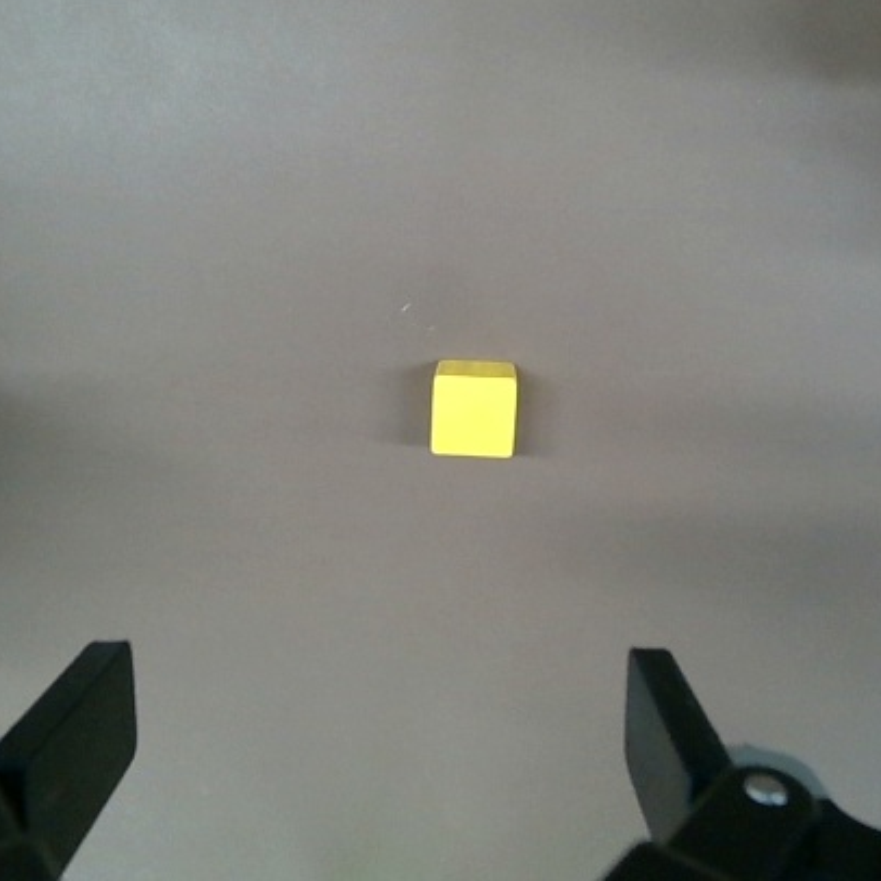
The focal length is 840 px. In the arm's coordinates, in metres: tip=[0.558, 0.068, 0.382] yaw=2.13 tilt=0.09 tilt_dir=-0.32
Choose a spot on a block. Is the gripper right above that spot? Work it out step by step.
Block: at (474, 391)
Spot straight below the gripper: (460, 355)
Offset right in the image ≈ 0.009 m
Offset up in the image ≈ -0.014 m
Image right, in the arm's axes = (cos(yaw), sin(yaw)) = (cos(2.13), sin(2.13)) = (-0.531, 0.848)
Image up, in the arm's axes = (-sin(yaw), cos(yaw)) = (-0.848, -0.531)
Move = offset right × image right + offset up × image up = 0.009 × (-0.531, 0.848) + (-0.014) × (-0.848, -0.531) = (0.007, 0.015) m
Target = tip + move = (0.558, 0.068) + (0.007, 0.015) = (0.565, 0.083) m
Length of the move = √(0.007² + 0.015²) = 0.017 m
Lined up (within 0.02 m)? 0.017 < 0.02, so yes
